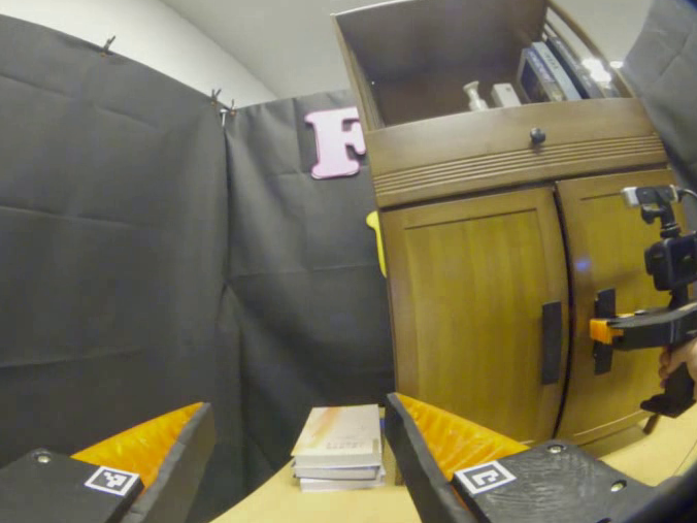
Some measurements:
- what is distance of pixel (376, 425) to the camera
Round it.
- It's about 69 cm away.
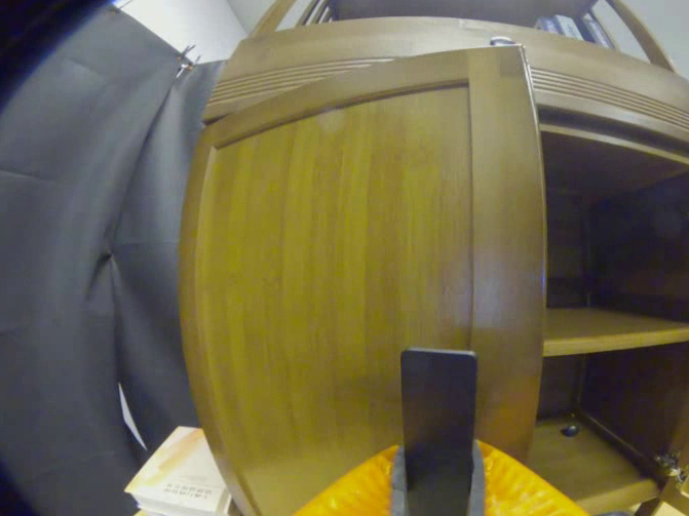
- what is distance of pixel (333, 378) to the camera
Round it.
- It's about 19 cm away.
